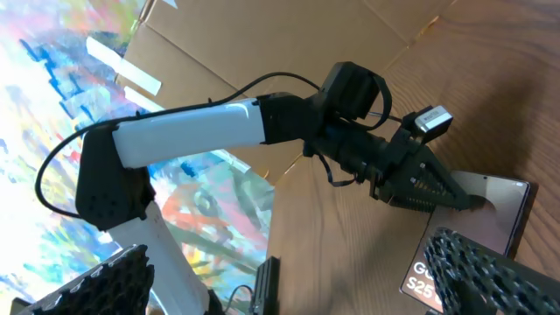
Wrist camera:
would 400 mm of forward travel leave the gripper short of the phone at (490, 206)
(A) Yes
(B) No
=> B
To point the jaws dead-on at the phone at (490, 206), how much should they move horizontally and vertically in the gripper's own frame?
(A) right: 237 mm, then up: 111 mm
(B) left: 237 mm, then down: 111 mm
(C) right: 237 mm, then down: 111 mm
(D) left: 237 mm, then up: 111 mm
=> C
